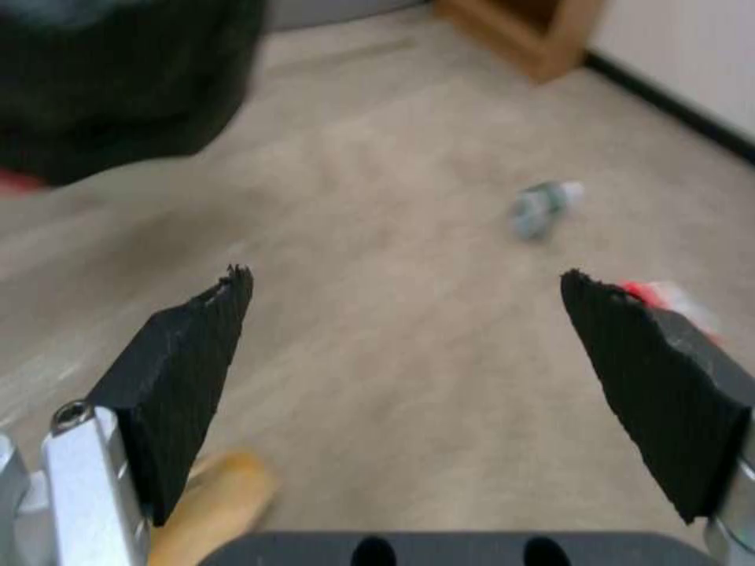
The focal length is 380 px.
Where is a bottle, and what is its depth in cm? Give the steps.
Location: (543, 201)
Edge pixels: (515, 231), (562, 182)
Size in pixels = √((562 − 515)² + (231 − 182)²) = 68 px
Actual size ≈ 11.7 cm
Depth = focal length × actual size / size in pixels = 380 × 11.7 / 68 = 65.4 cm
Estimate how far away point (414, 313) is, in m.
0.523
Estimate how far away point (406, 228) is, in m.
0.618
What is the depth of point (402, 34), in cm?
110.0
